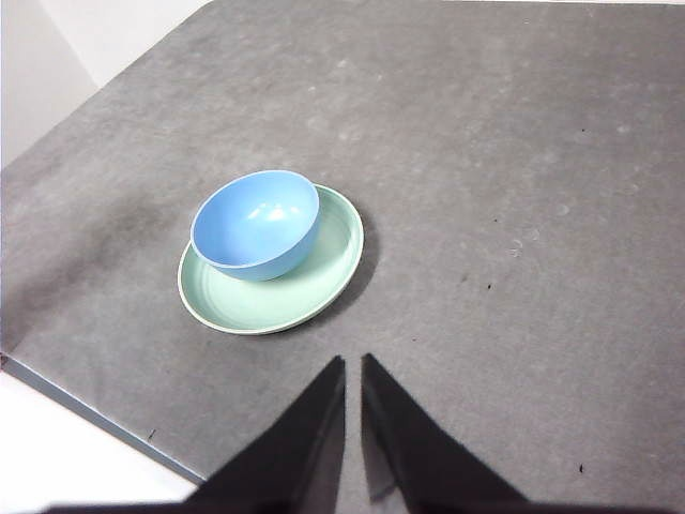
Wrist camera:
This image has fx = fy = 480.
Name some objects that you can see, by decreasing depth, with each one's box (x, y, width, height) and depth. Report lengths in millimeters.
- blue bowl: [191, 170, 128, 111]; 536 mm
- light green plate: [178, 185, 186, 149]; 495 mm

